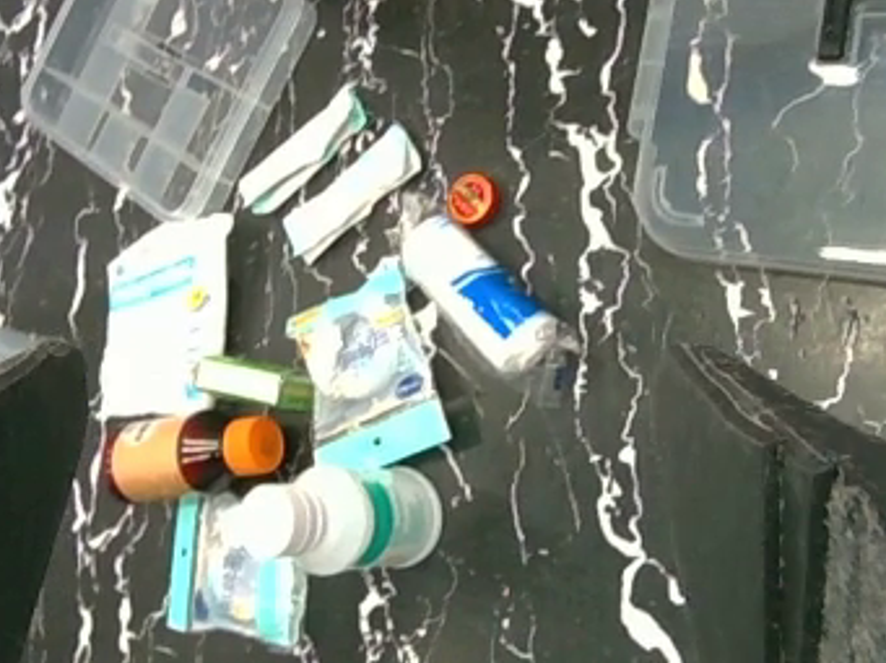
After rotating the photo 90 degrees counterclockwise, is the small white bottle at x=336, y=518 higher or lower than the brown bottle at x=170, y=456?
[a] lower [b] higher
[b]
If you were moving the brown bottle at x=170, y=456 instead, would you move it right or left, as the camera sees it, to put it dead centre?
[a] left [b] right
[b]
